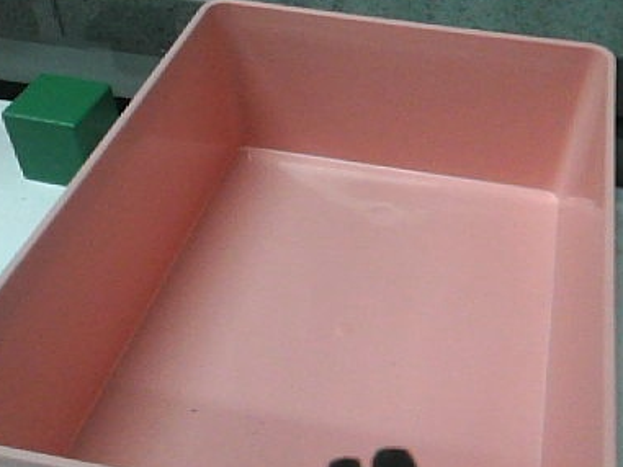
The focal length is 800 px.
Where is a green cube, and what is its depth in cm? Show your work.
Location: (62, 115)
Edge pixels: (21, 166), (86, 80)
Size in the image = sqrt((86 - 21)^2 + (166 - 80)^2) = 108 px
True size: about 6.8 cm
Depth = focal length * true size / size in the image = 800 * 6.8 / 108 = 50.4 cm
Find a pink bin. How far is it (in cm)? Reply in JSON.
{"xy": [331, 245], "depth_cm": 48.2}
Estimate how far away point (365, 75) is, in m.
0.490
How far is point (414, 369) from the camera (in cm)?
41.7
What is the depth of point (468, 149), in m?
0.513
